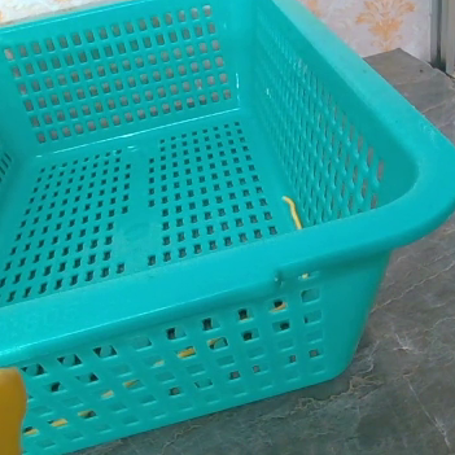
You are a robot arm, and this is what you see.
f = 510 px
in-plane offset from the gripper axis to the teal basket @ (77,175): Left by 6 inches / down by 3 inches
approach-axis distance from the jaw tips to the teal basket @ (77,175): 11 inches
